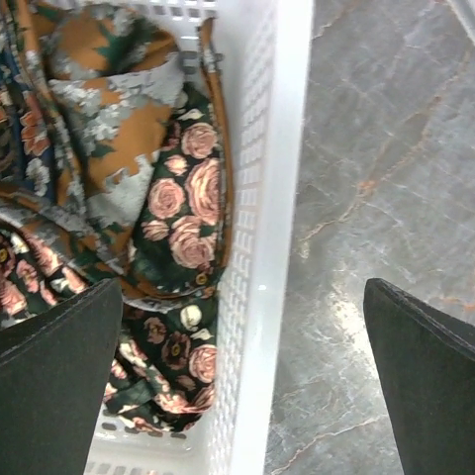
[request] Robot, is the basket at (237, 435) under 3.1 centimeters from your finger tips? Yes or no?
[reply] no
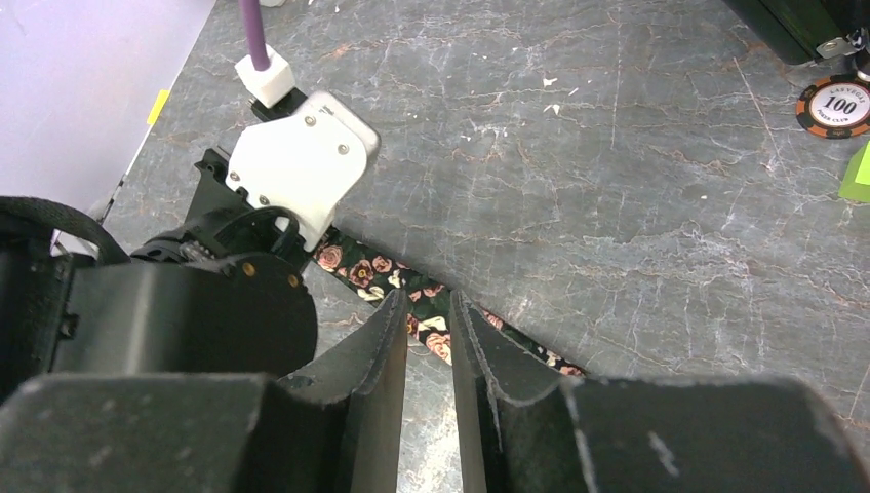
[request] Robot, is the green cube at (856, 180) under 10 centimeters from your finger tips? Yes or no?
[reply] no
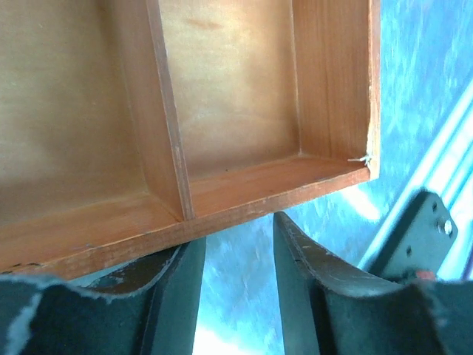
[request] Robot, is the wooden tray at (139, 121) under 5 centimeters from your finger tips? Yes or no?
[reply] no
